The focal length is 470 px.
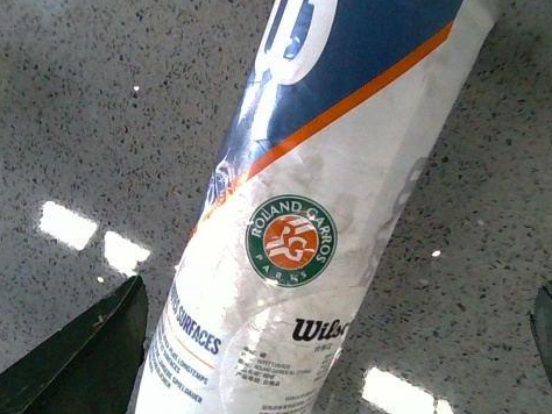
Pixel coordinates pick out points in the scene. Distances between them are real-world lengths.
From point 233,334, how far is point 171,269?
108 millimetres

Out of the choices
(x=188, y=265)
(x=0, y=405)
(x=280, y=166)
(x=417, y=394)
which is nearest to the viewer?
(x=0, y=405)

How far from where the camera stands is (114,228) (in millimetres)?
263

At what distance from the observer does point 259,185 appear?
0.473 ft

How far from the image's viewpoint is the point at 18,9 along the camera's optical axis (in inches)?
10.56

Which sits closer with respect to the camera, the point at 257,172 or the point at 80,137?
the point at 257,172

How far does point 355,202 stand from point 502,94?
92 millimetres

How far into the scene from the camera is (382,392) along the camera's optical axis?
0.22m

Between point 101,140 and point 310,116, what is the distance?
0.538ft

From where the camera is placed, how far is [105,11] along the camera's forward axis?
248 millimetres

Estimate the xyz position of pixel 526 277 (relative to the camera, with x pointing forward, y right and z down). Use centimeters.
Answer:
(19.0, 10.5, 2.9)

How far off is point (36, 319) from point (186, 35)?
0.20 m

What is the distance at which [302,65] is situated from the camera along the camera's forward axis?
0.13 meters

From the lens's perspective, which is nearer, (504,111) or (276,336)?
(276,336)

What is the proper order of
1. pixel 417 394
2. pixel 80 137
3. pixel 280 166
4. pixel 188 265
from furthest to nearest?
pixel 80 137 → pixel 417 394 → pixel 188 265 → pixel 280 166

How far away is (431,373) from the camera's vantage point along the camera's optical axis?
210mm

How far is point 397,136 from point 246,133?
0.05 m

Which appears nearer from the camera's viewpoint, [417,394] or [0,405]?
[0,405]

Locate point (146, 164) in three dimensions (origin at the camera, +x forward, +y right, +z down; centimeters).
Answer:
(25.0, -6.9, -2.3)

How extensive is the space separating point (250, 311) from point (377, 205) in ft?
0.17

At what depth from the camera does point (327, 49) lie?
0.13 m

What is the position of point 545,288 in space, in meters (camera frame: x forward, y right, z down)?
(0.096, 0.057, 0.017)

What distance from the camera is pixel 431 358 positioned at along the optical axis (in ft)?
0.69
